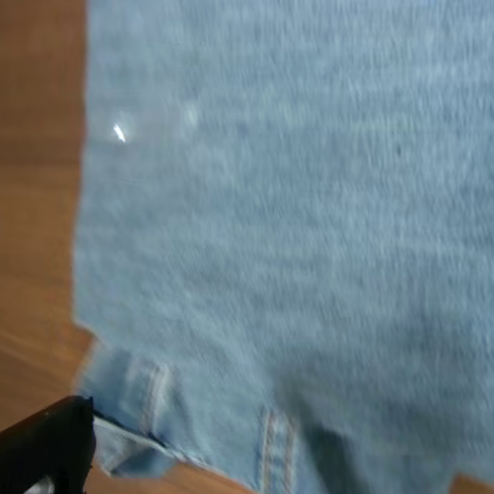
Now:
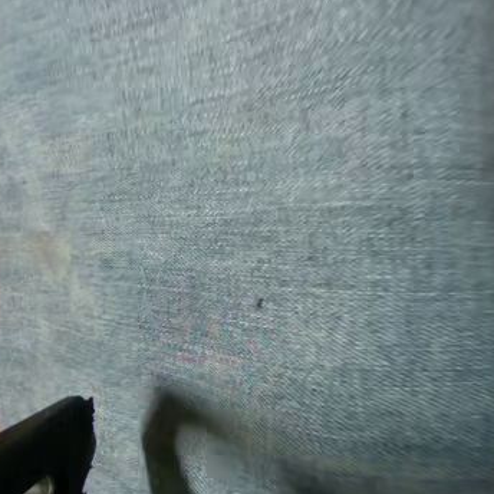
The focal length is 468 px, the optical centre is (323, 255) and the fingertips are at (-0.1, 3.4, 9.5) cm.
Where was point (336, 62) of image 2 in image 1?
out of view
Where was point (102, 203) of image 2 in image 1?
[244, 81]
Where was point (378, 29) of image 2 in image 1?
out of view
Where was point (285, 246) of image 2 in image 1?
[423, 109]
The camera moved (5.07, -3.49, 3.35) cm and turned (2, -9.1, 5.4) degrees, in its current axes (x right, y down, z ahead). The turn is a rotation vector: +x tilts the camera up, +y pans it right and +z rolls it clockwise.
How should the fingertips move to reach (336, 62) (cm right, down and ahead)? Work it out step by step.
Match in image 1: out of view, so can't triangulate
Depth ≈ 8.4 cm
Right of the camera = (x − centre x) × depth / focal length = (336 − 323) × 8.4 / 468 = 0.2 cm
Down from the camera = (y − centre y) × depth / focal length = (62 − 255) × 8.4 / 468 = -3.5 cm
Offset = (right, down, depth) − fingertips = (0.2, -3.5, 8.4) − (-0.1, 3.4, 9.5) = (0.3, -6.9, -1.1) cm
Between the fingers? no
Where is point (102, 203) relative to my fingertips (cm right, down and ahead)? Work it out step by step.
Match in image 1: (244, 81)
Lens distortion: small
Corrected for the turn = (244, 81) rotated by (-2, 9.1, -5.4) degrees = (305, 107)
Shift in x = 305 − 102 = 203 px
Pixels from centre = 305 − 323 = -18 px
Depth = (focal length × move right − pixels from centre × move ahead) / shift = (468 × 5.07 − (-18) × 3.35) / 203 = (2372.76 − (-60.3)) / 203 = 2433.06 / 203 = 12.0 cm
Right of the camera = (x − centre x) × depth / focal length = (102 − 323) × 12.0 / 468 = -5.7 cm
Down from the camera = (y − centre y) × depth / focal length = (203 − 255) × 12.0 / 468 = -1.3 cm
Offset = (right, down, depth) − fingertips = (-5.7, -1.3, 12.0) − (-0.1, 3.4, 9.5) = (-5.6, -4.7, 2.5) cm
Between the fingers? no
